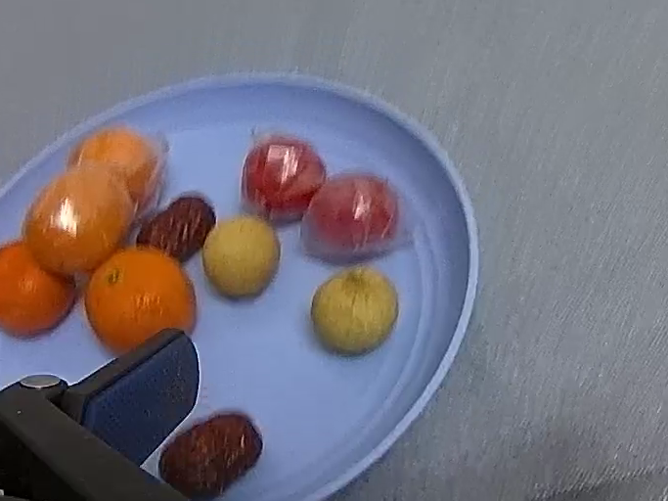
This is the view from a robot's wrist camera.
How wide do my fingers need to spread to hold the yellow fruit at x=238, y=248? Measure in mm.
approximately 26 mm
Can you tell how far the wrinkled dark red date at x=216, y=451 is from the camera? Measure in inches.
approximately 7.4 in
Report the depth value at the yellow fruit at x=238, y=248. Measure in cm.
approximately 23.6 cm
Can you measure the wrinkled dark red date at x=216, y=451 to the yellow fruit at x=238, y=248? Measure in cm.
approximately 7.2 cm
